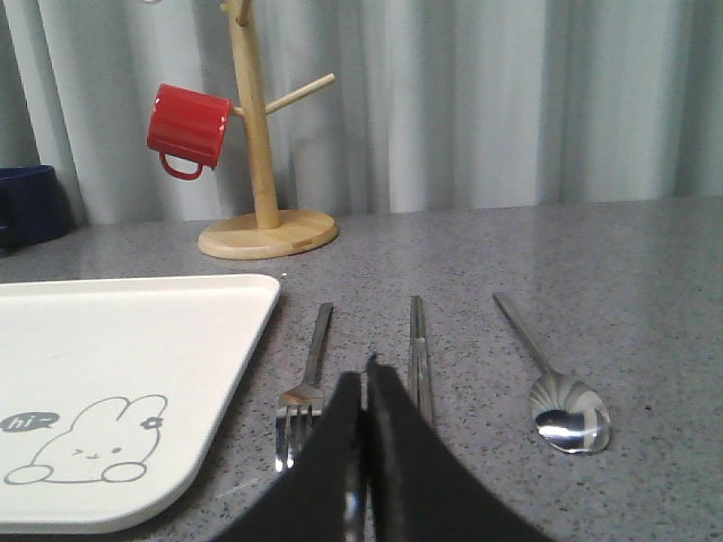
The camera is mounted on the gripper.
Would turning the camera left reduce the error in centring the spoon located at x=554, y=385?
no
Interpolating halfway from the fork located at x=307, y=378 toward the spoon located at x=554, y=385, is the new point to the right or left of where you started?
right
